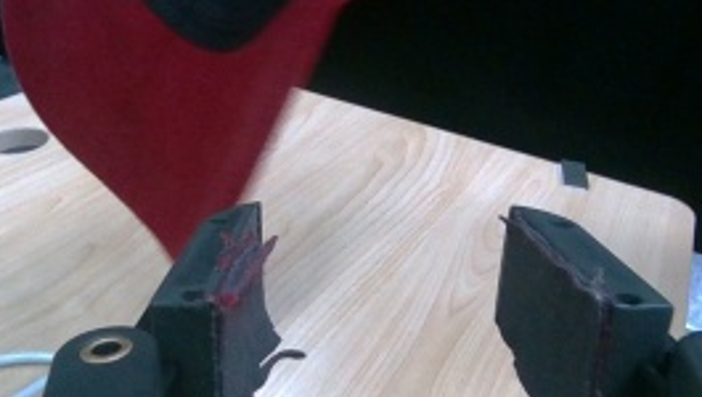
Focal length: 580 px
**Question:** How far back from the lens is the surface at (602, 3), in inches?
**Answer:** 44.3 inches

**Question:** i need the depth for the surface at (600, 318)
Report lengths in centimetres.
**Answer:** 7.5 centimetres

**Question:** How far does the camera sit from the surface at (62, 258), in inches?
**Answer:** 14.0 inches

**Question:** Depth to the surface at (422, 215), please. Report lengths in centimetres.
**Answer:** 43.4 centimetres

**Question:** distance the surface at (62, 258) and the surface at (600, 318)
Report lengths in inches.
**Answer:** 13.9 inches

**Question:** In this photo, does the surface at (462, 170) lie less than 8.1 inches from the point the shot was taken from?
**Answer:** no

